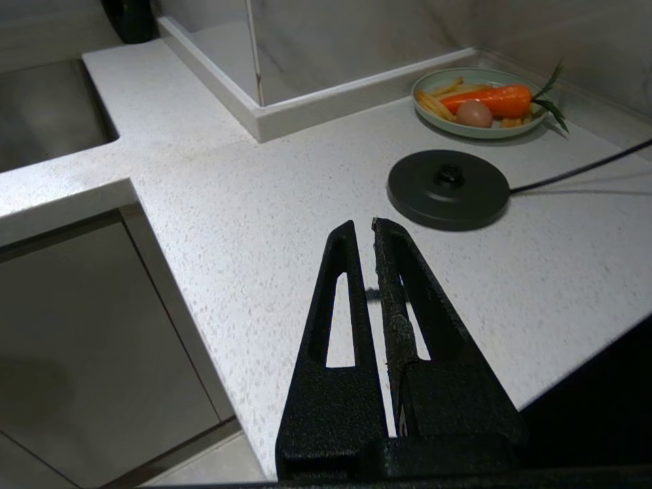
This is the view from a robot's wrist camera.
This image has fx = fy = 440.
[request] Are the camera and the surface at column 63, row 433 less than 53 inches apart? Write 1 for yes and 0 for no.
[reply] 1
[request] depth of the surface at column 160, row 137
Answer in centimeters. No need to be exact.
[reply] 63 centimeters.
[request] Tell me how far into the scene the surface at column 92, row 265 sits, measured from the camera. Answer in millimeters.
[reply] 630 millimeters.
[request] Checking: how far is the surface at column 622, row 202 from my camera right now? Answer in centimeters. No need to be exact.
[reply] 50 centimeters.
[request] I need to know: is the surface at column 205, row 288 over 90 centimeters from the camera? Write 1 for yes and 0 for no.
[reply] 0
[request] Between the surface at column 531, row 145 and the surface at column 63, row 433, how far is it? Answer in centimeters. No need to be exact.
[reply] 94 centimeters.
